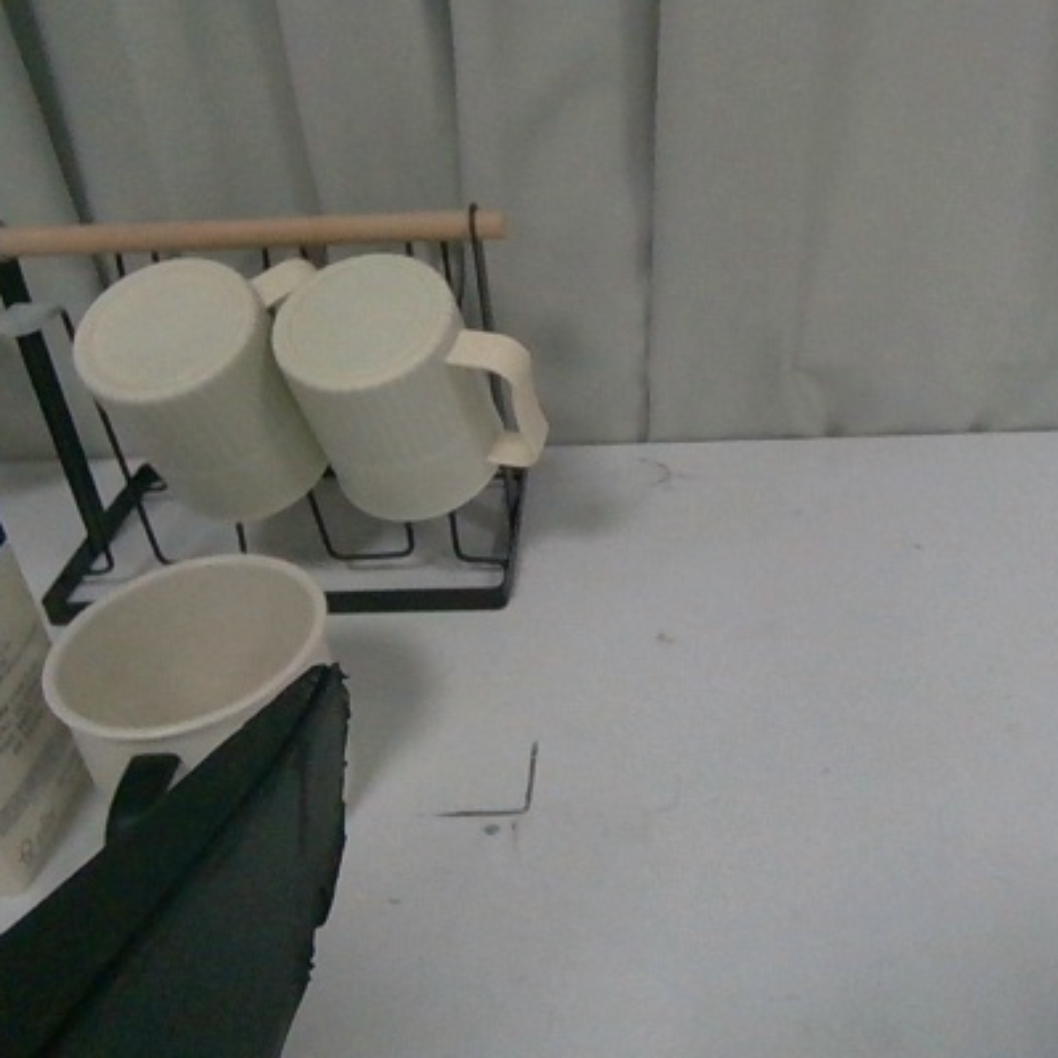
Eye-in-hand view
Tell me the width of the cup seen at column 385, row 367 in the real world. 3.4 inches.
